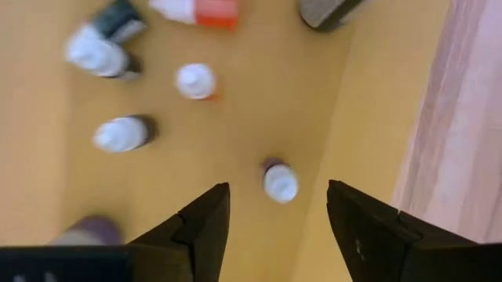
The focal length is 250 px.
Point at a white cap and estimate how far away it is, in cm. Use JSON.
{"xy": [280, 182], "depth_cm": 13.7}
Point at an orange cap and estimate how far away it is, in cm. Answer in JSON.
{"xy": [196, 12], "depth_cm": 13.6}
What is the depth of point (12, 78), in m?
0.150
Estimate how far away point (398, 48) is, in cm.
15.7
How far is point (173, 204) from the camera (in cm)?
16.6
